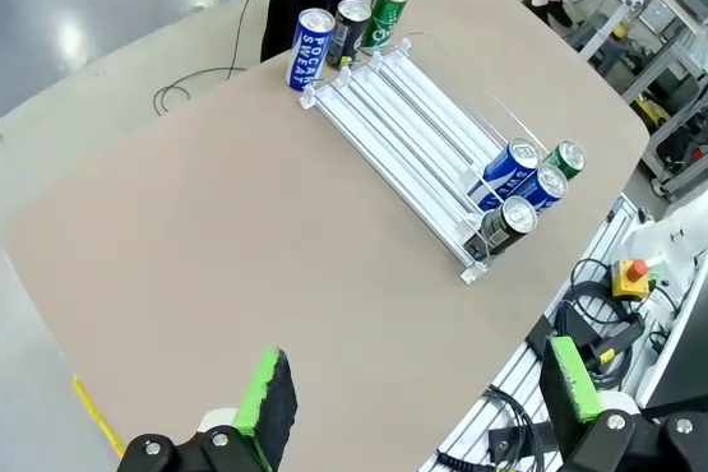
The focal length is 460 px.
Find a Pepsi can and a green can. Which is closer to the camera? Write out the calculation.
Pepsi can: pixel (542, 188), depth ≈ 59.2 cm
Green can: pixel (389, 1), depth ≈ 68.2 cm
Comparison: 59.2 < 68.2
Closer to the camera: Pepsi can
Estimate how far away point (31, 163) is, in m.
1.343
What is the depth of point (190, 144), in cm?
61.1
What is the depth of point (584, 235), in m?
0.776
